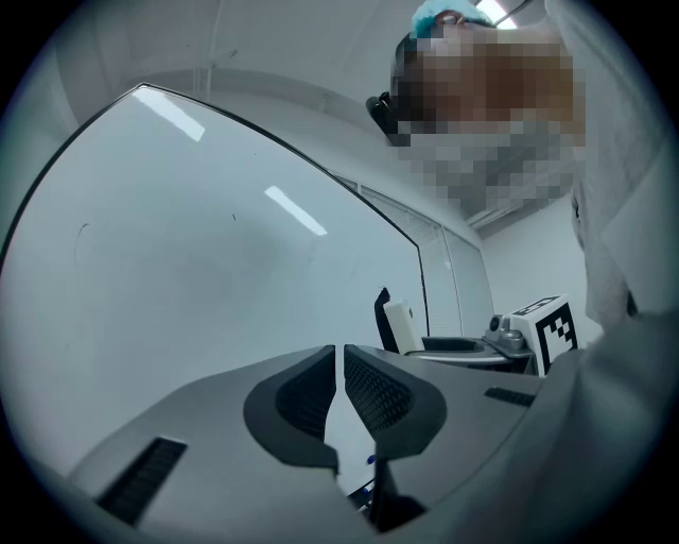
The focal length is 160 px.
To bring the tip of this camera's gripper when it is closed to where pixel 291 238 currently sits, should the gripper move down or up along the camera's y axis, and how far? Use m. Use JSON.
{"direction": "up", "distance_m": 0.113}

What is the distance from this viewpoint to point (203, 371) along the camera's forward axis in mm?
148

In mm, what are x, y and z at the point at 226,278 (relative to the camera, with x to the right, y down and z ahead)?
(-160, 12, 200)

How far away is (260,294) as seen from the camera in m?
0.229

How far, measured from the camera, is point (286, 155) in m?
0.326

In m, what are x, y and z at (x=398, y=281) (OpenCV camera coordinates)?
(0.203, 0.036, 0.530)

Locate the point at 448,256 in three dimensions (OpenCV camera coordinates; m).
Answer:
(1.107, -0.142, 1.444)

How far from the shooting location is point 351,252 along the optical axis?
0.397 metres

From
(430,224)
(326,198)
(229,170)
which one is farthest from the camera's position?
(430,224)

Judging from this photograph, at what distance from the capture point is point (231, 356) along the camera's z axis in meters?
0.179

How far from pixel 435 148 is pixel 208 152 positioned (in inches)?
97.50

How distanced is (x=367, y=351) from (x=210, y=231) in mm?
255

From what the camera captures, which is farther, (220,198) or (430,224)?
(430,224)

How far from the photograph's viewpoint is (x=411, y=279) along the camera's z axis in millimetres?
607

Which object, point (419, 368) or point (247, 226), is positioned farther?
point (247, 226)

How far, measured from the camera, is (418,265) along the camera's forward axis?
70.9cm

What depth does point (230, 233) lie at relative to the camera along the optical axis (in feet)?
0.709

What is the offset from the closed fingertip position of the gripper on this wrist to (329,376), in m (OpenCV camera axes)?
(-0.015, 0.019, -0.013)

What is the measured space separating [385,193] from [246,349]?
4.633 feet

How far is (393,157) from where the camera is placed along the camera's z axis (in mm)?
1597

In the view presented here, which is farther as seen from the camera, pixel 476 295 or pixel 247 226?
pixel 476 295

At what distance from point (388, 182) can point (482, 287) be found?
1.776m

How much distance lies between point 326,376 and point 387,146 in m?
2.345

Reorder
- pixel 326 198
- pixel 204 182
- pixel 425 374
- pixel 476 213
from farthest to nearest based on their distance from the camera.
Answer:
1. pixel 476 213
2. pixel 326 198
3. pixel 204 182
4. pixel 425 374

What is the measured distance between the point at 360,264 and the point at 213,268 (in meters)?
0.316

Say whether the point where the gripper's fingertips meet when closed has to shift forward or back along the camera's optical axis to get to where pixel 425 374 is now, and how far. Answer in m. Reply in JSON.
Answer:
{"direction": "back", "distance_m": 0.047}

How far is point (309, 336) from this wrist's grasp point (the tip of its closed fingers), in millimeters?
178
